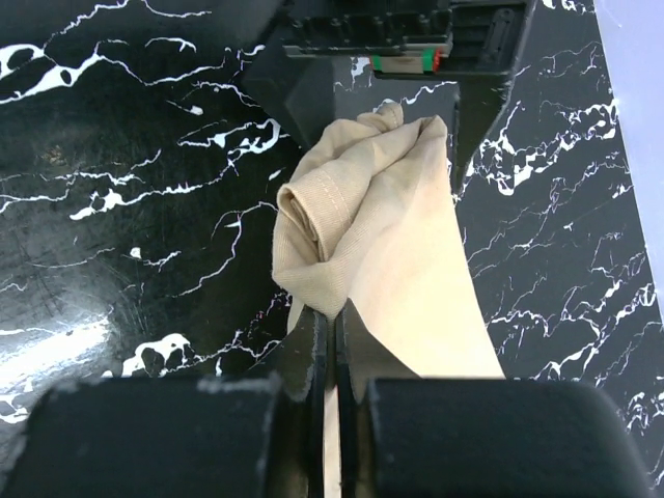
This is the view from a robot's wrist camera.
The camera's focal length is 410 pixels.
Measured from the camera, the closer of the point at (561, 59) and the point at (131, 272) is the point at (131, 272).
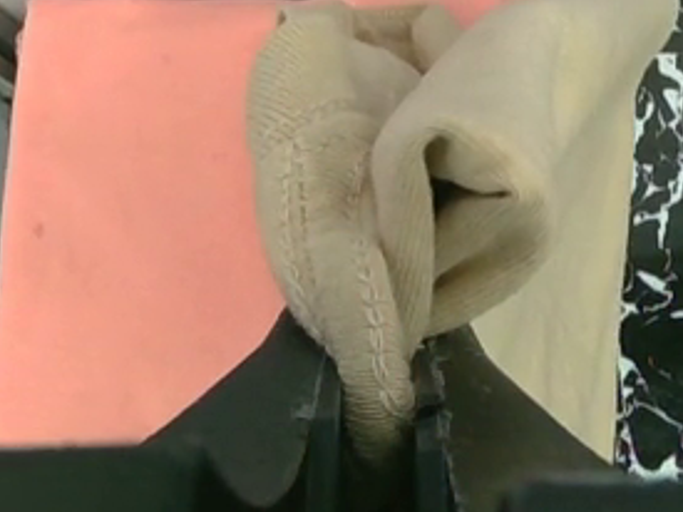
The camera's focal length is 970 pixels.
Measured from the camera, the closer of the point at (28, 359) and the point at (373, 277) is the point at (373, 277).
